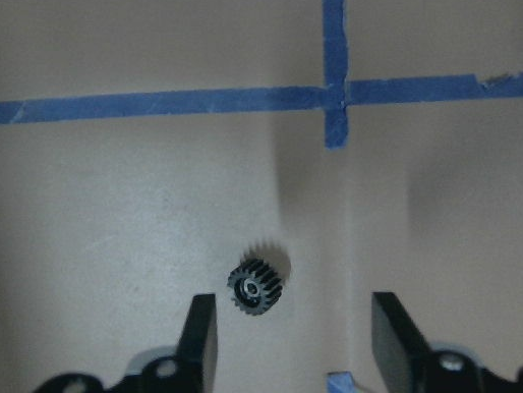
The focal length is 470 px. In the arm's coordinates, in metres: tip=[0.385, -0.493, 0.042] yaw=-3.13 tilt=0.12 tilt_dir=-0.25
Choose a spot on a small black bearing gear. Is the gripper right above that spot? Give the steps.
Small black bearing gear: pixel (257, 288)
Going straight down, the gripper lands at: (298, 271)
Error right in the image ~ -0.017 m
Error up in the image ~ -0.005 m
Image right, in the arm's axes = (cos(yaw), sin(yaw)) = (cos(-3.13), sin(-3.13)) = (-1.000, -0.012)
Image up, in the arm's axes = (-sin(yaw), cos(yaw)) = (0.012, -1.000)
Move = error right * image right + error up * image up = -0.017 * (-1.000, -0.012) + (-0.005) * (0.012, -1.000) = (0.017, 0.005) m
New position = tip + move = (0.385, -0.493) + (0.017, 0.005) = (0.402, -0.488) m
Length of the move = sqrt(0.017**2 + 0.005**2) = 0.018 m
Lined up (within 0.02 m)? 0.018 < 0.02, so yes
